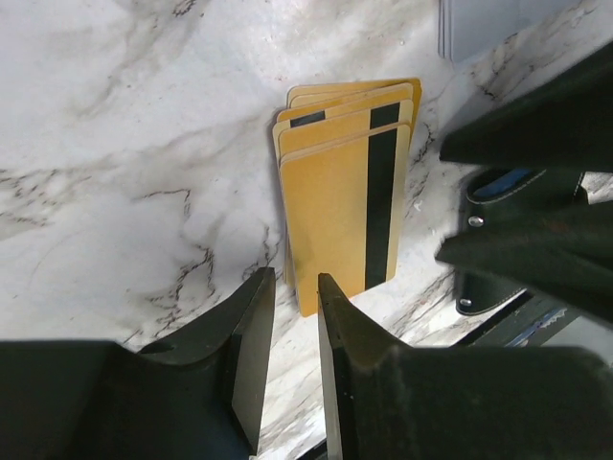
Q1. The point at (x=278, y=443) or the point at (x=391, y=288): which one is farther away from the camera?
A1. The point at (x=278, y=443).

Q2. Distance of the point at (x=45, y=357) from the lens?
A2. Approx. 1.3 inches.

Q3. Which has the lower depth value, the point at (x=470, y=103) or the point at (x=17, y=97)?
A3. The point at (x=17, y=97).

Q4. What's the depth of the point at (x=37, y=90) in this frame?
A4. Approx. 3.5 inches.

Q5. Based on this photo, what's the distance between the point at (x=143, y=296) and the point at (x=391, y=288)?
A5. Approx. 5.2 inches.

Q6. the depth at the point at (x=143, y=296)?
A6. Approx. 5.5 inches.

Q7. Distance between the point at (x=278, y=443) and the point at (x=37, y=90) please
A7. Approx. 10.1 inches.

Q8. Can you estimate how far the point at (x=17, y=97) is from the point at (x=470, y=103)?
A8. Approx. 6.2 inches.

